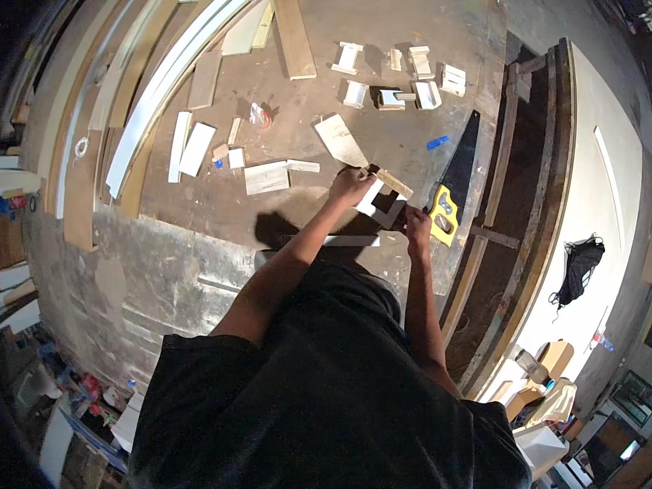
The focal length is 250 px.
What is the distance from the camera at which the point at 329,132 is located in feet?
1.851

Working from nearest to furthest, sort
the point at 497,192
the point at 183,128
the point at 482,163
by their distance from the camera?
the point at 183,128 < the point at 482,163 < the point at 497,192

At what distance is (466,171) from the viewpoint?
1.926 feet

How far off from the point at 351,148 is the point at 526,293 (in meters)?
0.867

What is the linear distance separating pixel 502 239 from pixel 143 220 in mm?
1898

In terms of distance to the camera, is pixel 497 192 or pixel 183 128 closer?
pixel 183 128

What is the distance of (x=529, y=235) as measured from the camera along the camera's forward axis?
2.654ft

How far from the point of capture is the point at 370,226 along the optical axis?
634 mm

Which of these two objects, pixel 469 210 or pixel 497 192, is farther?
pixel 497 192

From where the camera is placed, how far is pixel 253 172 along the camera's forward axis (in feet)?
1.888

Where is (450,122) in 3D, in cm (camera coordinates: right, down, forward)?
(33.0, -33.6, 56.5)

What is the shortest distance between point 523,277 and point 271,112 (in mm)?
1097

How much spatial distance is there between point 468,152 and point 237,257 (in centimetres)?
121.0

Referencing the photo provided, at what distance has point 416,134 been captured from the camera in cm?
57.9

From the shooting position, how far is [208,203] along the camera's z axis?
0.597 metres

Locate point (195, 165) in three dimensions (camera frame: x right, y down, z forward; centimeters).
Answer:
(-33.5, -19.6, 55.3)

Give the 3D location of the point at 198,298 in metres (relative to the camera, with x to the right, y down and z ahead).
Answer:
(-0.781, 0.324, 1.370)

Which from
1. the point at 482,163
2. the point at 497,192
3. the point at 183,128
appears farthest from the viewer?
the point at 497,192

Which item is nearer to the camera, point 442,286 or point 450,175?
point 450,175

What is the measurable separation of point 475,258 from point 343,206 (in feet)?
3.490

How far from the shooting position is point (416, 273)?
50.1 centimetres

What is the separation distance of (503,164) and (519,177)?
1.528 feet

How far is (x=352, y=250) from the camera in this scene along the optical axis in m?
0.638
